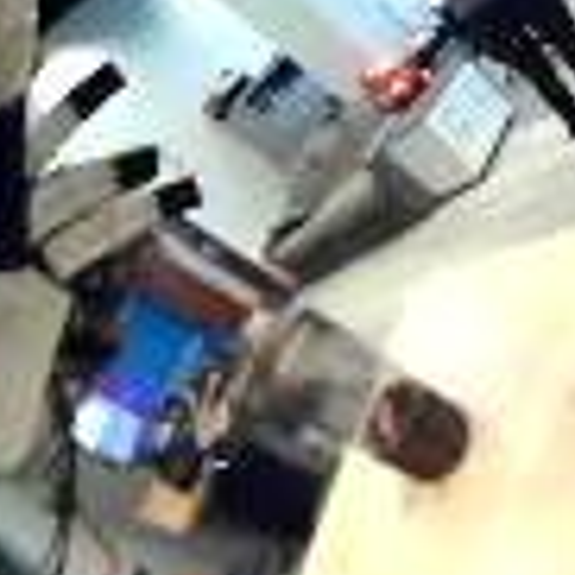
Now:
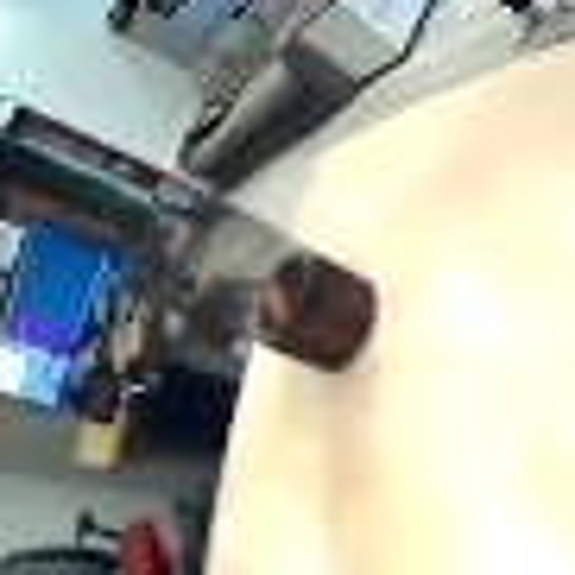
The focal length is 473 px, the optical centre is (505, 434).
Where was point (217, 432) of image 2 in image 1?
[289, 515]
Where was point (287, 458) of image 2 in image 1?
[376, 554]
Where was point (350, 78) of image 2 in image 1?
[431, 194]
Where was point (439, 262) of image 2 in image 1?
[526, 399]
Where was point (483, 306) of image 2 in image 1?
[563, 442]
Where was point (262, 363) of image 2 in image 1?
[356, 465]
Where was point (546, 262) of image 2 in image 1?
out of view
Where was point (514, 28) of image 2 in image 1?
out of view
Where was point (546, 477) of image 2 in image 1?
out of view
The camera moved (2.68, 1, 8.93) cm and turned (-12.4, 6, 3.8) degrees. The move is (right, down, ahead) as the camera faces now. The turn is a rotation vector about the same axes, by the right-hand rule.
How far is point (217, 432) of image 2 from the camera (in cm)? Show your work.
Match in image 1: (289, 515)
Lens distortion: too large to triangulate
Depth by eye ≈ 207.5 cm
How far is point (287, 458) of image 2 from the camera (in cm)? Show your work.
Match in image 1: (376, 554)
Lens distortion: too large to triangulate
Depth by eye ≈ 55.5 cm
